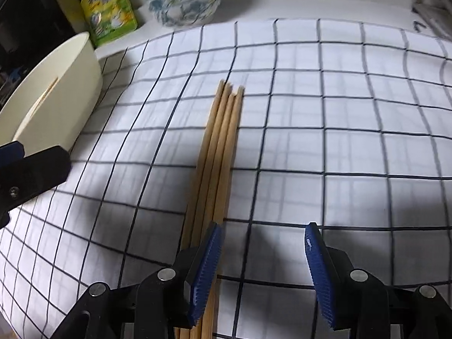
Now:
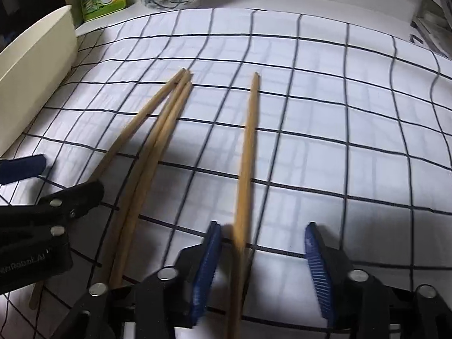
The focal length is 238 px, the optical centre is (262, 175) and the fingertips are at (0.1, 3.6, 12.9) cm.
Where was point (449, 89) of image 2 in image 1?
out of view
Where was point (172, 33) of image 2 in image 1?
[199, 48]
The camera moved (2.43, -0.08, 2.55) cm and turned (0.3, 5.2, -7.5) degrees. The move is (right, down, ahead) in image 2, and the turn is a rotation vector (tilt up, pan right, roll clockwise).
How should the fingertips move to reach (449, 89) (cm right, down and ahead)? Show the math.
In image 1: out of view, so can't triangulate
Depth ~ 17.1 cm
Right of the camera ~ 18.6 cm
Down from the camera ~ -8.6 cm
Offset = (right, down, depth) - fingertips = (18.6, -8.6, 17.1) - (0.1, 3.6, 12.9) = (18.5, -12.2, 4.2) cm
Between the fingers? no
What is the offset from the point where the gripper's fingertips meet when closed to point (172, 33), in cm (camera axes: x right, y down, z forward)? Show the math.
In image 1: (199, 48)
Lens distortion: too large to triangulate
Depth ~ 22.1 cm
Right of the camera ~ -10.3 cm
Down from the camera ~ -16.3 cm
Offset = (right, down, depth) - fingertips = (-10.3, -16.3, 22.1) - (0.1, 3.6, 12.9) = (-10.4, -19.9, 9.2) cm
Between the fingers? no
